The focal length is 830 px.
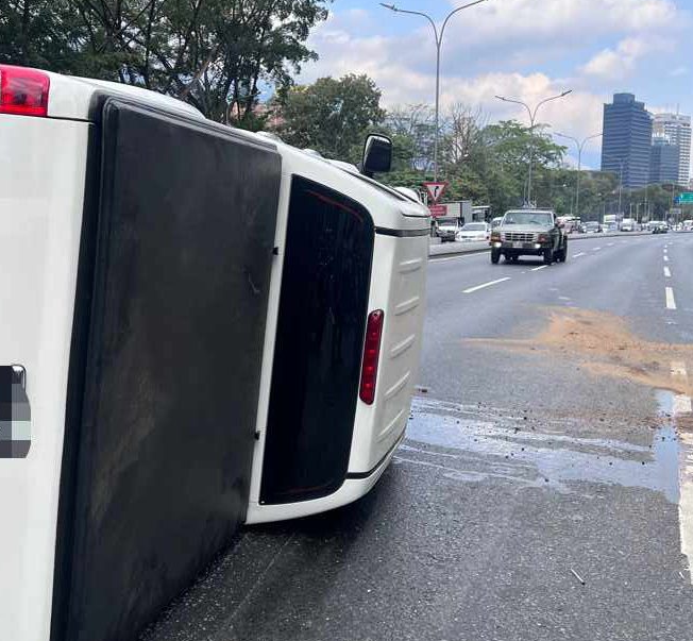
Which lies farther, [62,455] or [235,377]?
[235,377]

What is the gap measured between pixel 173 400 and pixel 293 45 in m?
28.3

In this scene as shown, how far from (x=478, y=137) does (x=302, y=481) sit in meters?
76.7

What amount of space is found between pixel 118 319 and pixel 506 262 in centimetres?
2413

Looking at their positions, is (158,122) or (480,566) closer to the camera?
(158,122)

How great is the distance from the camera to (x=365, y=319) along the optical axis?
3.44 meters

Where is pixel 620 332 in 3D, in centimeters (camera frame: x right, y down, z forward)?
(361, 15, 1081)

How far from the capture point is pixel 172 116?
249 centimetres

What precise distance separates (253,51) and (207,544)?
27.2 m

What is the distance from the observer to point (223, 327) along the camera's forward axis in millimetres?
2954

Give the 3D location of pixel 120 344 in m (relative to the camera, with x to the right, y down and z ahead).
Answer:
(-0.62, 0.07, 2.33)

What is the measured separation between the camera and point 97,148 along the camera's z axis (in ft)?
7.12

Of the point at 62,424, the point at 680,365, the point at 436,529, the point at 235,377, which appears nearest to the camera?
the point at 62,424

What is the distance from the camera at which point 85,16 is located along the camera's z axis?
24.1 m

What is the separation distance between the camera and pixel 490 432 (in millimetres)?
5712

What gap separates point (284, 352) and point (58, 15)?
836 inches

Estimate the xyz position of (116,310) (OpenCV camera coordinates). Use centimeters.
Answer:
(-62, -3, 229)

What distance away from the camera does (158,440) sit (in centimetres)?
263

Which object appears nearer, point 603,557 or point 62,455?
point 62,455

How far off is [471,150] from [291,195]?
247ft

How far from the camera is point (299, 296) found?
133 inches

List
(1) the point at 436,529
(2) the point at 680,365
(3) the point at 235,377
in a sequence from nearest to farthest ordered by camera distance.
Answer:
(3) the point at 235,377
(1) the point at 436,529
(2) the point at 680,365

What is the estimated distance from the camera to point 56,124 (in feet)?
6.99
